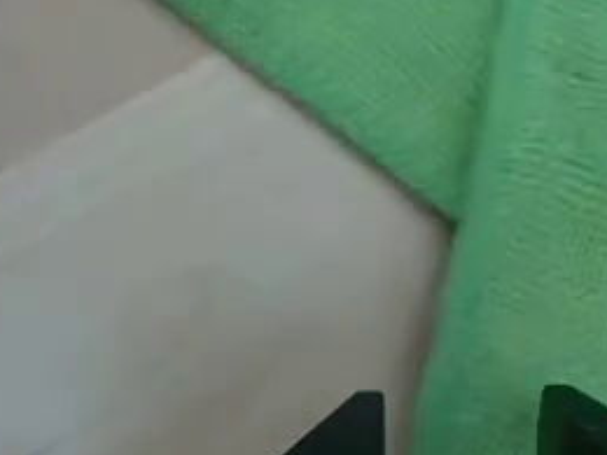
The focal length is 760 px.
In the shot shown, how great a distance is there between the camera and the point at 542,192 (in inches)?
4.99

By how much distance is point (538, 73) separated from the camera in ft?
0.436

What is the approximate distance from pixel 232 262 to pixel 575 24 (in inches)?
2.99

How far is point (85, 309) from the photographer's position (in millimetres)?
115

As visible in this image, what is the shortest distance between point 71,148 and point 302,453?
64mm

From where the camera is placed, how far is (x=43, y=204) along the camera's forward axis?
0.387 feet

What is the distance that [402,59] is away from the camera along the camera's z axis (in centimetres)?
13.2

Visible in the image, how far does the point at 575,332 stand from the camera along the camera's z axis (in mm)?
123

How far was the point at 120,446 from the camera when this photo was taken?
0.364 feet

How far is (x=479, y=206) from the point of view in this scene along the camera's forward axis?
0.125 meters

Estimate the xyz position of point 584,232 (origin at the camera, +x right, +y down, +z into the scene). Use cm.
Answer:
(4.8, 0.1, 12.6)

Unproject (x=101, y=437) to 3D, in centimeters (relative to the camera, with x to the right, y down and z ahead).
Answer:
(-2.9, 3.1, 11.1)

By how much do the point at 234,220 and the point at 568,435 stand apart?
6.1 centimetres

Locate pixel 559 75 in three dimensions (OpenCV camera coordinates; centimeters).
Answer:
(4.6, -2.7, 13.3)

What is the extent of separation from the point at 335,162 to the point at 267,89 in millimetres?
16

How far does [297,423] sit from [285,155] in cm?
4.3

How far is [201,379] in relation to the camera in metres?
0.115

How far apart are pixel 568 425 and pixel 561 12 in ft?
0.271
